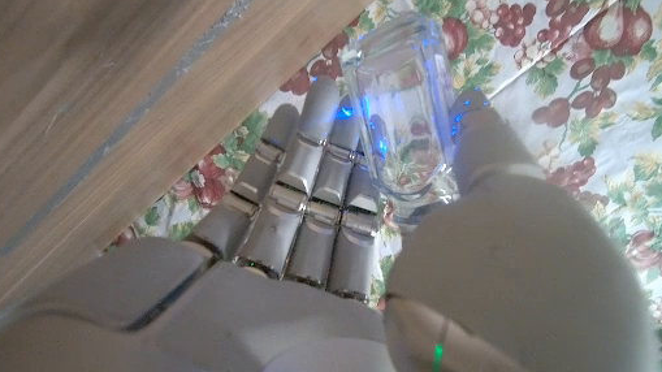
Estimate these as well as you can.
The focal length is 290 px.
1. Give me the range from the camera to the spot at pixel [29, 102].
7.1 inches.
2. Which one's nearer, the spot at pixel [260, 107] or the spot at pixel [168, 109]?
The spot at pixel [168, 109].
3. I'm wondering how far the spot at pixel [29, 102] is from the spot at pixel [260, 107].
13.6 inches.
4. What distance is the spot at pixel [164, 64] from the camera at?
9.3 inches.
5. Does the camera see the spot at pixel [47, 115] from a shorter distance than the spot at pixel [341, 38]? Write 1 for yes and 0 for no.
1
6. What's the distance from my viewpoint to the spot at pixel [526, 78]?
18.0 inches.
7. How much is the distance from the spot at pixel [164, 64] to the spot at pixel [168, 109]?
2.9 inches.
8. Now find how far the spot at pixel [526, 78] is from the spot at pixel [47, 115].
22.2 inches.
